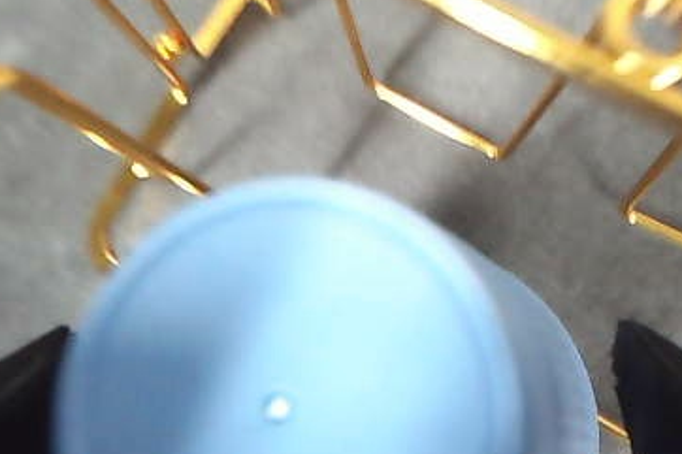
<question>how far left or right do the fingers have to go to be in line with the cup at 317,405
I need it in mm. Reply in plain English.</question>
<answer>Probably 4 millimeters left.</answer>
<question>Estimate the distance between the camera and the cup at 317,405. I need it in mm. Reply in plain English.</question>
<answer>Somewhere near 95 millimeters.</answer>
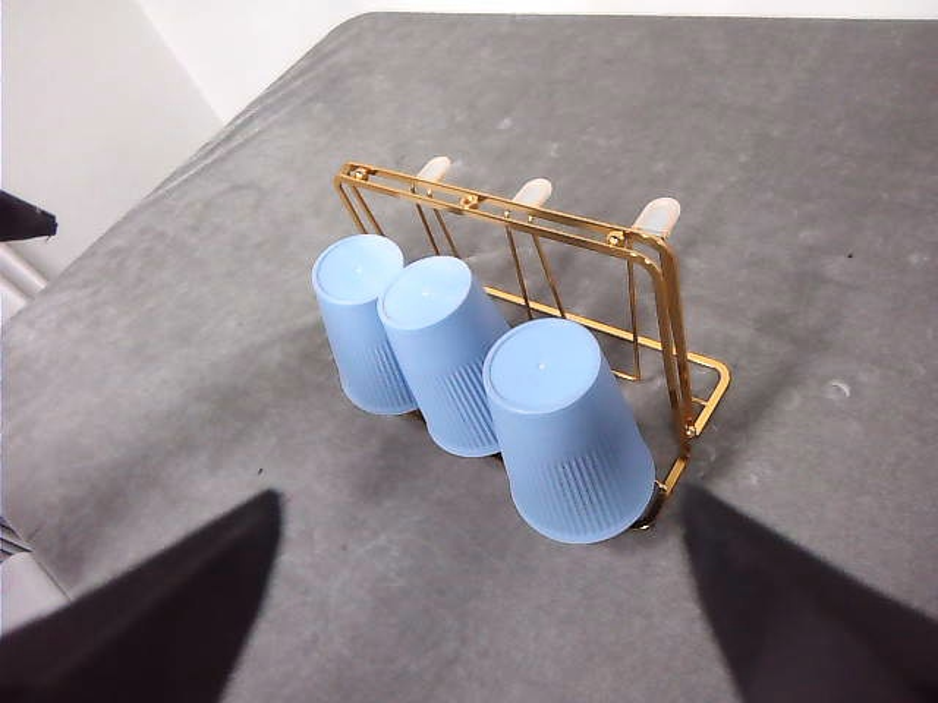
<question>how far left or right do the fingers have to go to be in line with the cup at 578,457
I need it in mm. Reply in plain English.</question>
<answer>Probably 44 millimeters right.</answer>
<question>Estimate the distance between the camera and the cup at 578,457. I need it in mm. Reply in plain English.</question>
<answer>Somewhere near 305 millimeters.</answer>
